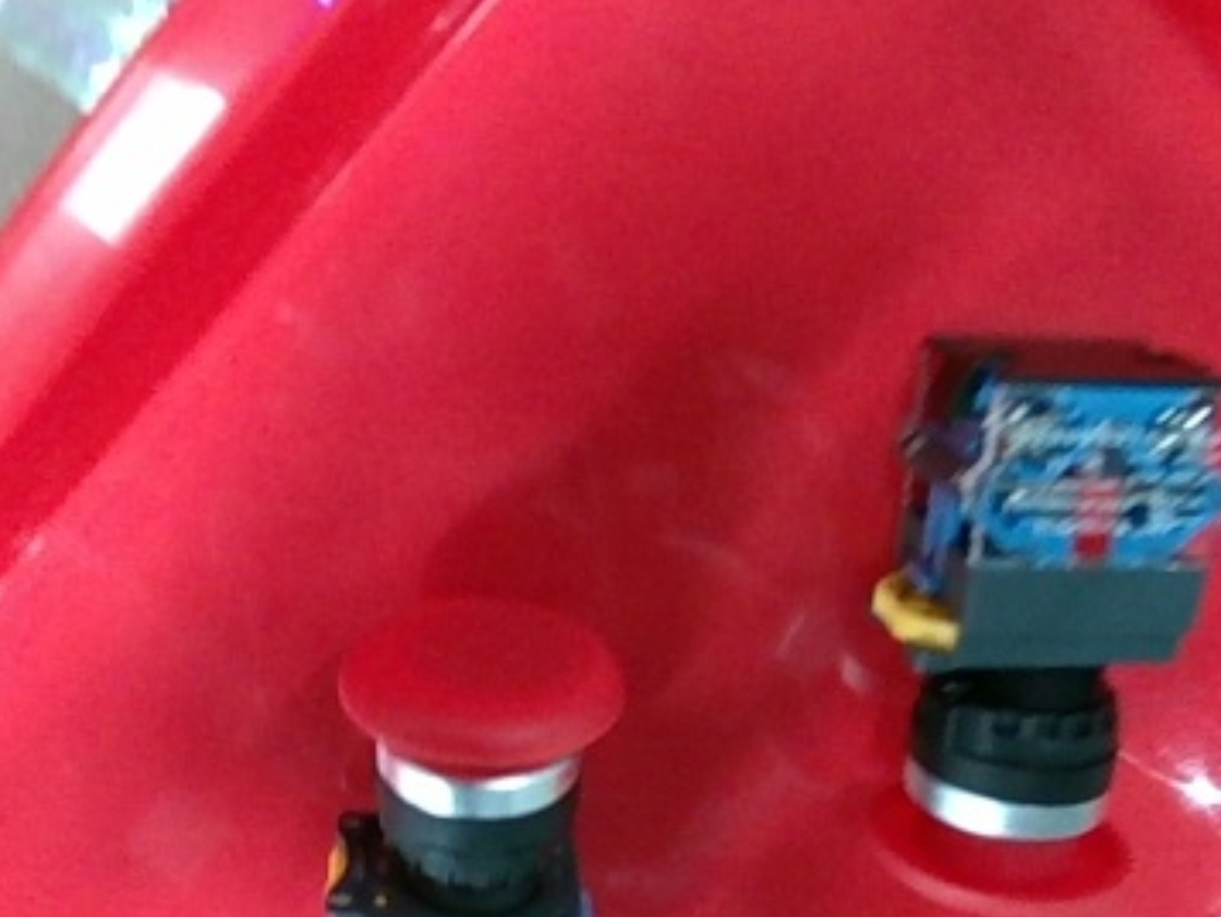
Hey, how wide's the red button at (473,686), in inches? ~1.5 inches.
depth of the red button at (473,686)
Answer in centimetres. ~17.3 centimetres.
